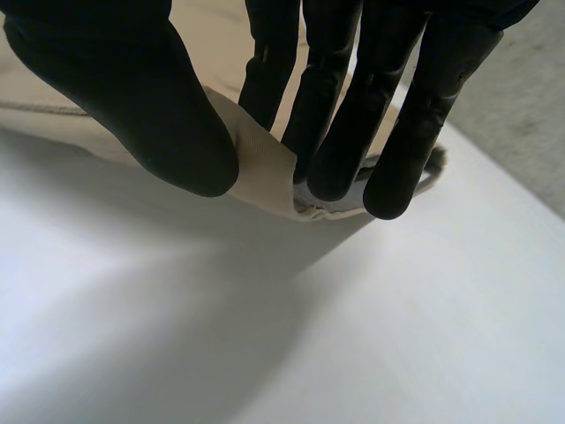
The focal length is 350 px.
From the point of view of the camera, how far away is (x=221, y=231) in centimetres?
25.4

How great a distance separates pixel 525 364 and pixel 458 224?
0.522 ft

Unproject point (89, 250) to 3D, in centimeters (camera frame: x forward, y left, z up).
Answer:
(21.1, 11.6, -2.5)

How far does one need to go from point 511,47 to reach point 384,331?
54.7cm

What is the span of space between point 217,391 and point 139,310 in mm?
64

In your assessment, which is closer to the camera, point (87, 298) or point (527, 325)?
point (87, 298)

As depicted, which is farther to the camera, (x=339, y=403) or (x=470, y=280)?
(x=470, y=280)

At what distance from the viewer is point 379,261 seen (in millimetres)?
308

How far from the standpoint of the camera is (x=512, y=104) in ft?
1.90

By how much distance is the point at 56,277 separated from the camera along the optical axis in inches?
7.66

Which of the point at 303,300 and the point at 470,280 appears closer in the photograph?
the point at 303,300

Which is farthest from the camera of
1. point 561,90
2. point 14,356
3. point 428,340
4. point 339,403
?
point 561,90

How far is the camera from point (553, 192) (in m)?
0.57

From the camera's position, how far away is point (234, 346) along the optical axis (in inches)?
8.38

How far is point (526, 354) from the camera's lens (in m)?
0.33

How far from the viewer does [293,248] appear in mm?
270

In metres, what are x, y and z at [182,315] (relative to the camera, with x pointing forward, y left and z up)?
(0.210, 0.059, -0.064)

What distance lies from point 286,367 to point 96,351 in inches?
4.35

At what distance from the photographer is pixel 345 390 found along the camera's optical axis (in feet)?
0.74

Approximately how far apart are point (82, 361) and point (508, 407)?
318 millimetres

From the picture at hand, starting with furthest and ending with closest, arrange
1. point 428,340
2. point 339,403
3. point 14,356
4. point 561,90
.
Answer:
point 561,90
point 428,340
point 339,403
point 14,356

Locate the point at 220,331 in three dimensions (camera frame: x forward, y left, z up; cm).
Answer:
(21.4, 3.6, -7.6)

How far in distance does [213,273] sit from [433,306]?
8.09 inches
